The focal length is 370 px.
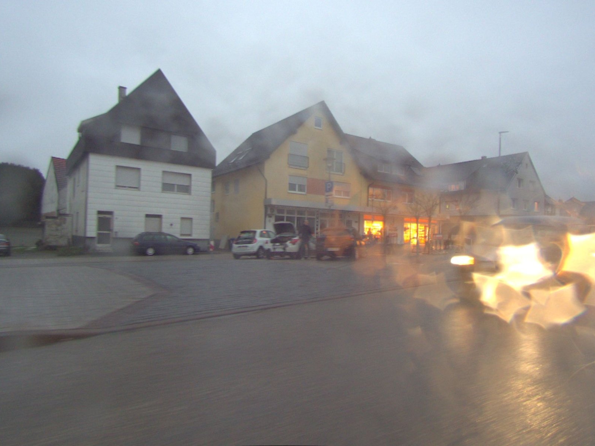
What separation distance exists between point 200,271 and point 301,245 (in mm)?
8026

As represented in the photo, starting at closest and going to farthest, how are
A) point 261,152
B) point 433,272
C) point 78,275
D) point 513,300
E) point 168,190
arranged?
point 513,300 < point 78,275 < point 433,272 < point 168,190 < point 261,152

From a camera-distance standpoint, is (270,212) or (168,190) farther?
(270,212)

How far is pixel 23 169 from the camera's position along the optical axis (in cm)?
4402

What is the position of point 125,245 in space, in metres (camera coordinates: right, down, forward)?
(-11.95, 1.48, 24.99)

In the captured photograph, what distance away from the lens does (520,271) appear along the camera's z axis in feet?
25.4

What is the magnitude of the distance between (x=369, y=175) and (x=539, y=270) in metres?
28.9

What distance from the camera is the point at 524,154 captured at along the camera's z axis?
5285 cm

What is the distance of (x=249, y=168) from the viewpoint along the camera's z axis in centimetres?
3191

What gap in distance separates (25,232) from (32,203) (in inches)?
251

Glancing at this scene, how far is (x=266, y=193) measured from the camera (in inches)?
1183

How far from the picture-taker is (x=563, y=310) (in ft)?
22.2

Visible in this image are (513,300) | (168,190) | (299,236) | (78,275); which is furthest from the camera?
(168,190)

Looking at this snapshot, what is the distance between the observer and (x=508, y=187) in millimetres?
50353

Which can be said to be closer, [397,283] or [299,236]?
[397,283]

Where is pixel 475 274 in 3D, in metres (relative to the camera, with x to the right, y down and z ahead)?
(3.94, 1.11, 8.26)

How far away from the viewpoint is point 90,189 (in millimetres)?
23578

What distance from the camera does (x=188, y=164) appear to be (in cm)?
2758

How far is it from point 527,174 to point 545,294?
53620 mm

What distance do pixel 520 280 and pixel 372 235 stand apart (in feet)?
95.0

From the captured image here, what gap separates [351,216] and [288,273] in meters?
26.5

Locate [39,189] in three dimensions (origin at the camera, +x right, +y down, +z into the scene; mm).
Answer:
(-32457, -4069, 45049)
